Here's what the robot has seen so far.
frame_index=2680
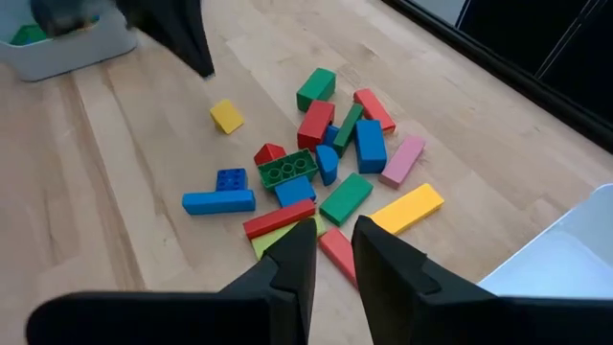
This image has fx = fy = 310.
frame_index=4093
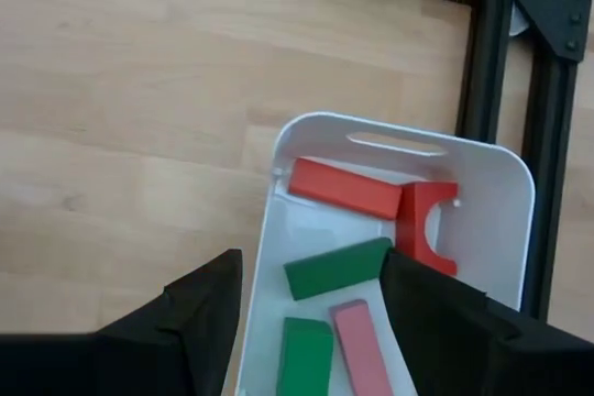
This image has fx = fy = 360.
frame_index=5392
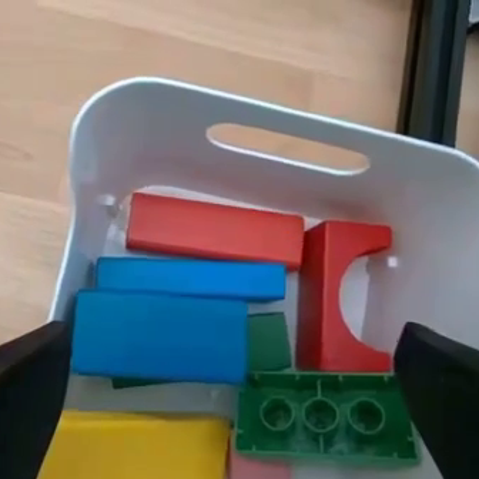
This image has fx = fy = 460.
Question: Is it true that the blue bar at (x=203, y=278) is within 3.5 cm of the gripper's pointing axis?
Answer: yes

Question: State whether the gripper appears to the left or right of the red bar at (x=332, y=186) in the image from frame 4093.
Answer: left

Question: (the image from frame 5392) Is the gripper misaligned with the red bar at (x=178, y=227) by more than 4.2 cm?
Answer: no

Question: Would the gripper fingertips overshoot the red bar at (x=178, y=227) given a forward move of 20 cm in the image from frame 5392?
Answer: yes

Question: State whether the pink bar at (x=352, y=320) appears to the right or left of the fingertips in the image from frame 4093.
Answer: right

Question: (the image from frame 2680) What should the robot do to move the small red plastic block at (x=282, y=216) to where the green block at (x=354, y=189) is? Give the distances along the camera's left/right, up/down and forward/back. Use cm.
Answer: right: 7.9 / up: 2.6 / forward: 2.7

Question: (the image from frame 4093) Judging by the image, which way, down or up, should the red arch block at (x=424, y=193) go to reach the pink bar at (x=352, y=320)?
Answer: down

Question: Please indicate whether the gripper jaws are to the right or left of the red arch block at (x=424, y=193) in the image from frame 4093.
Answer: left

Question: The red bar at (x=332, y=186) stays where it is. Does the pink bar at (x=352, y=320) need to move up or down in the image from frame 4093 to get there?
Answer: up

